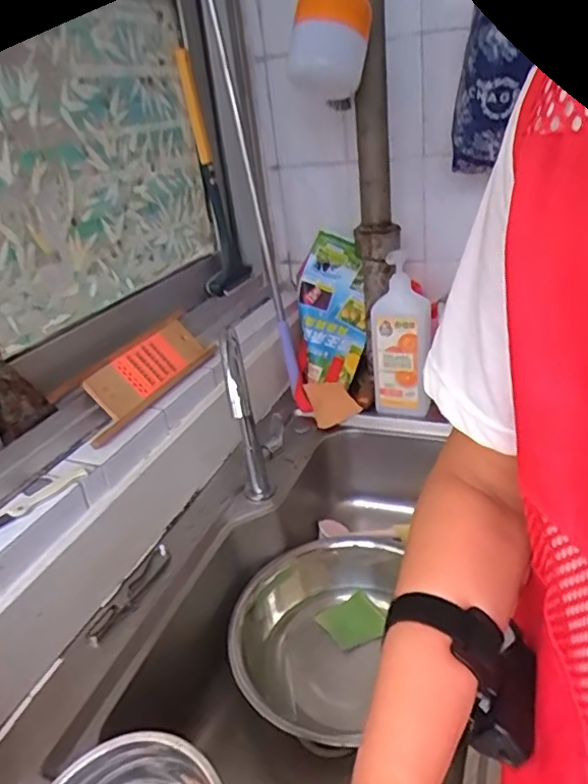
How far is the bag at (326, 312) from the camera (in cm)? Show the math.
Edges: (322, 230), (316, 418)
Actual size: about 38.3 cm
Size in pixels = sqrt((322 - 316)^2 + (418 - 230)^2) = 188 px
Focal length: about 600 px
Distance from the camera = focal length * actual size / size in pixels = 600 * 38.3 / 188 = 122.2 cm
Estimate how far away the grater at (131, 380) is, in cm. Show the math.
Edges: (91, 444), (213, 344)
Actual size: about 24.4 cm
Size in pixels = sqrt((213 - 91)^2 + (444 - 344)^2) = 158 px
Distance from the camera = focal length * actual size / size in pixels = 600 * 24.4 / 158 = 92.7 cm
